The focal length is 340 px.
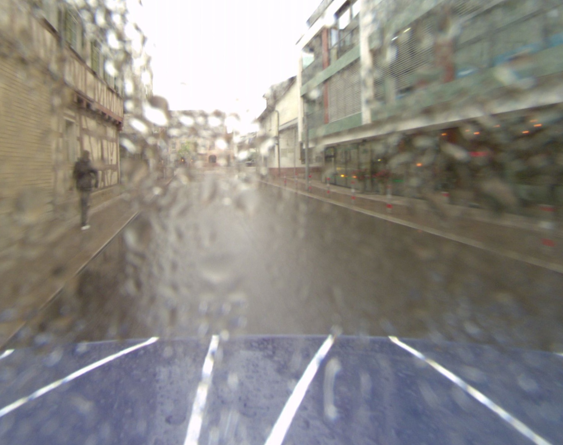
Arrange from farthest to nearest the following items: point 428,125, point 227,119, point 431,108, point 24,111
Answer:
point 227,119, point 428,125, point 431,108, point 24,111

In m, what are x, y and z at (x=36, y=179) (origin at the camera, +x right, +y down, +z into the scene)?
(-5.11, -0.83, 6.33)

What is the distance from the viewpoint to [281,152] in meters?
27.8

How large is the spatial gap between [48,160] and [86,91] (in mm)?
3423

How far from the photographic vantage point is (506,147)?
10.6 m

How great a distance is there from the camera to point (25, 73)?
5.40 meters

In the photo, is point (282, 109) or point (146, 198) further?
point (282, 109)

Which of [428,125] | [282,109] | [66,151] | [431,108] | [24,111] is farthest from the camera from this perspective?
[282,109]

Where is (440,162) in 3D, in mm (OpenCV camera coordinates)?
(6026, -2472, 14731)

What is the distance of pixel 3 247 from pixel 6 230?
11.7 inches

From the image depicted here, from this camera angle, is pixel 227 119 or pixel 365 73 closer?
pixel 365 73

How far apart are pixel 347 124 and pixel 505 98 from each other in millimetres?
7591

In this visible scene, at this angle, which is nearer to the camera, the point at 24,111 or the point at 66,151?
the point at 24,111

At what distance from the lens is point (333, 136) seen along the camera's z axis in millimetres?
17890

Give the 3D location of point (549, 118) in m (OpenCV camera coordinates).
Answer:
(6.19, -2.57, 9.21)

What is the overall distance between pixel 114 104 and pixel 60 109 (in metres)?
5.24

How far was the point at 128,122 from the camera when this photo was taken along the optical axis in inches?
939

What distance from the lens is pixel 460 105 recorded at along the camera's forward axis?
989cm

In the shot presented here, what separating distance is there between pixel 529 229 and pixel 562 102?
287 centimetres

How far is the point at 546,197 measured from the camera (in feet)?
32.1

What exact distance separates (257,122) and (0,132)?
33.6 m

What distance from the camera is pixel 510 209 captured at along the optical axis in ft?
35.6

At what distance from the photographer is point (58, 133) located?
24.8 feet
